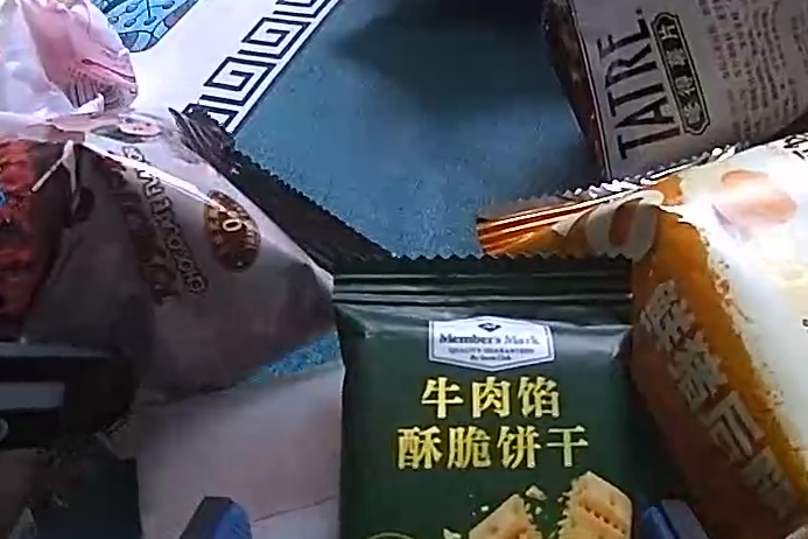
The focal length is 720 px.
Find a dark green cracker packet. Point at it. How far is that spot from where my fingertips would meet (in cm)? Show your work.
Where the fingertips would meet: at (445, 527), depth ≈ 12.9 cm
Dark green cracker packet: at (498, 463), depth ≈ 10.2 cm
Ahead = object depth − fingertip depth = 10.2 − 12.9 = -2.7 cm
Right of the fingertips ≈ 0.7 cm
Down from the fingertips ≈ -1.7 cm
Distance = √(ahead² + right² + down²) = √((-2.7)² + 0.7² + (-1.7)²) = 3.3 cm
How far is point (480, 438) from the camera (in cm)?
10.4
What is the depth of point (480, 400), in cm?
10.6
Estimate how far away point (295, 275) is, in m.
0.13
